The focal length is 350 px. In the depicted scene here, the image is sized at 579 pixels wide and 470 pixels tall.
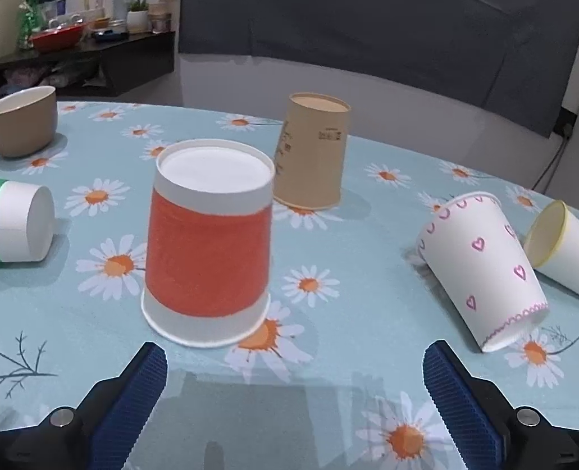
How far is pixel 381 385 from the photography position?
171 millimetres

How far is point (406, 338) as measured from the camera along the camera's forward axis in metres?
0.199

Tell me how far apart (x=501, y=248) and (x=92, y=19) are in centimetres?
121.0

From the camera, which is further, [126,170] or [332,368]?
[126,170]

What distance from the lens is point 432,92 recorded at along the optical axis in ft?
2.752

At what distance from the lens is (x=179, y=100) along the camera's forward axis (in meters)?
1.012

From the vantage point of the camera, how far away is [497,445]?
58mm

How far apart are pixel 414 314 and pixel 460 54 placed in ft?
2.792

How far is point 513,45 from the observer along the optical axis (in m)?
0.691

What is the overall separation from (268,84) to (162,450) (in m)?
0.965

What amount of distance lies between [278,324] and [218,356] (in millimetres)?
41

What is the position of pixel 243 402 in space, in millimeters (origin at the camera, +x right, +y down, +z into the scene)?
(-23, 82, 155)

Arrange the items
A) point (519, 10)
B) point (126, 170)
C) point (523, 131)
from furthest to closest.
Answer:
point (523, 131) > point (519, 10) > point (126, 170)

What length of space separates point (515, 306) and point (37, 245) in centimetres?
30.7

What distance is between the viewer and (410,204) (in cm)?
33.1

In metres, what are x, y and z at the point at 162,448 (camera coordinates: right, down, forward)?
(-0.059, 0.097, 0.128)

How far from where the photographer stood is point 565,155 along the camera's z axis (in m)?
0.791

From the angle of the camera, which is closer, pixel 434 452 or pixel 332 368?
pixel 434 452

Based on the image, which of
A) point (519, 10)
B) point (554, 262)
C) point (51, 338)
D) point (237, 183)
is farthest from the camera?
point (519, 10)

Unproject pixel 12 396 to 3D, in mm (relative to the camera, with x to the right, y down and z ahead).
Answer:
(-150, 84, 125)

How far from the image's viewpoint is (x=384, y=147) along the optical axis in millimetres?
448

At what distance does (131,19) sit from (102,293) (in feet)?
3.275

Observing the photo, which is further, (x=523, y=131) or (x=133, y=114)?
(x=523, y=131)
